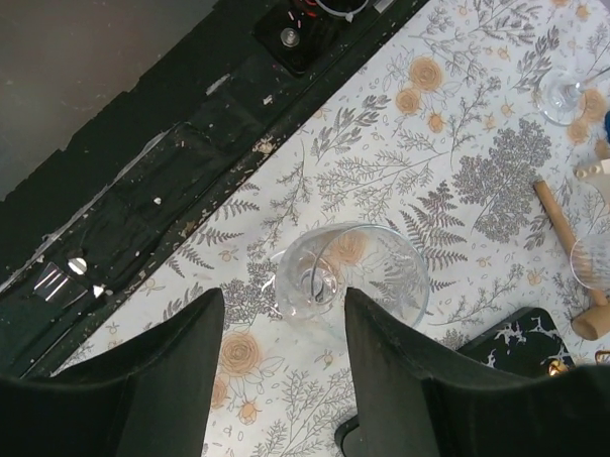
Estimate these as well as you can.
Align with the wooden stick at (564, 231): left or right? Should be right.
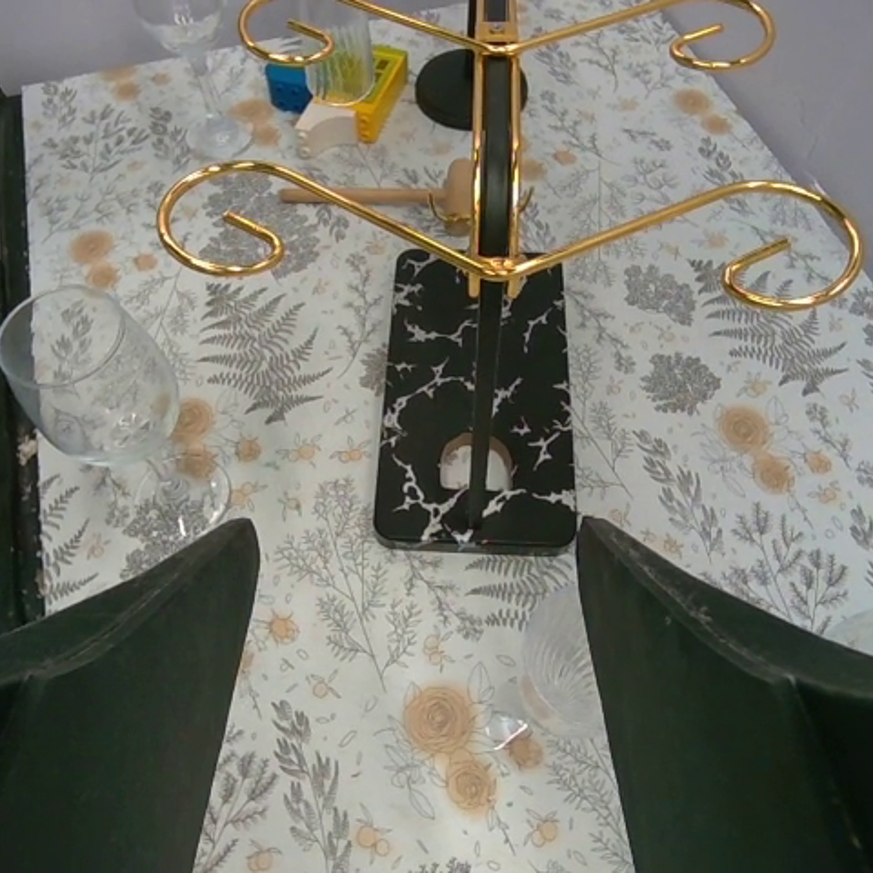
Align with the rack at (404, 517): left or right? Should be left.
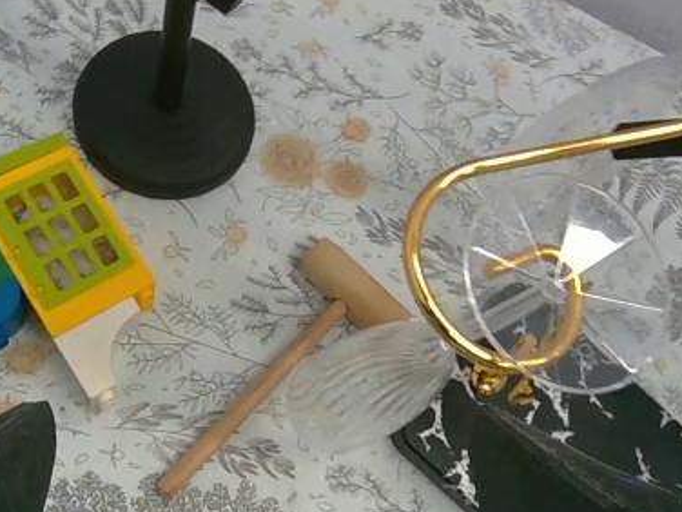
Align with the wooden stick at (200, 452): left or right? Should be left.
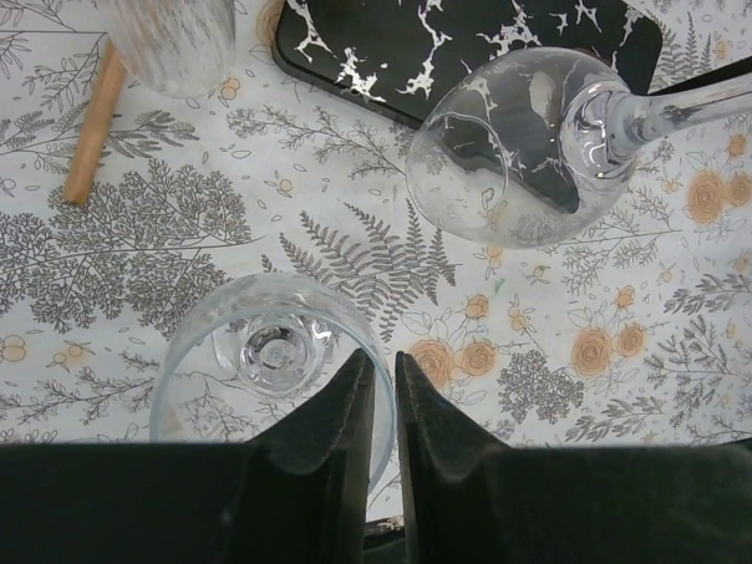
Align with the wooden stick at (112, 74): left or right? Should be left.
